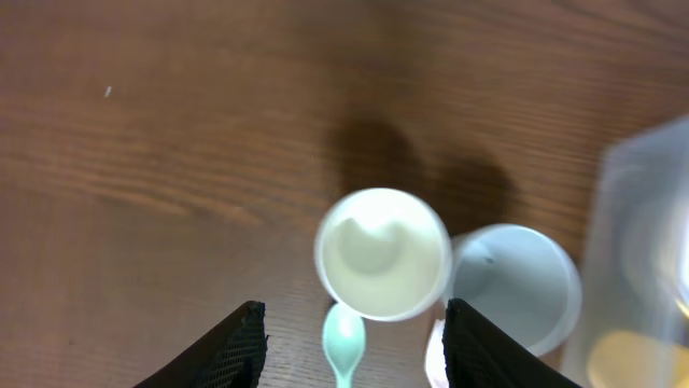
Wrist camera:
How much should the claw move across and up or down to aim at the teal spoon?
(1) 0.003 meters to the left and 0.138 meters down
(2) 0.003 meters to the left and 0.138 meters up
1
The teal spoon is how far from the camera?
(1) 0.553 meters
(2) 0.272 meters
2
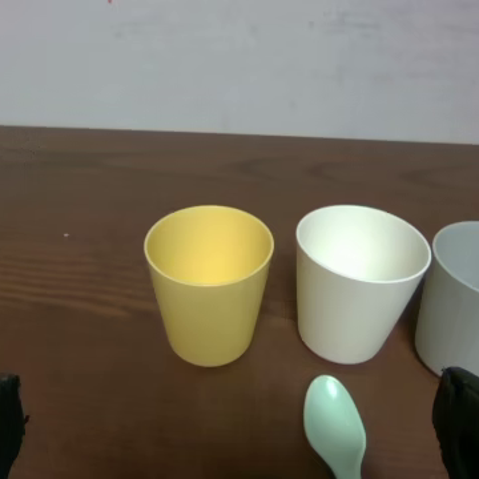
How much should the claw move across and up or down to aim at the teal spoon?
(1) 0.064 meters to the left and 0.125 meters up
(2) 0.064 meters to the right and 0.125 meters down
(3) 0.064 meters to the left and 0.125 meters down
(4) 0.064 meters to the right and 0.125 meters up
2
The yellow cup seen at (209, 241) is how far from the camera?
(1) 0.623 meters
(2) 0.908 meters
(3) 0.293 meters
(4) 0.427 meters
3
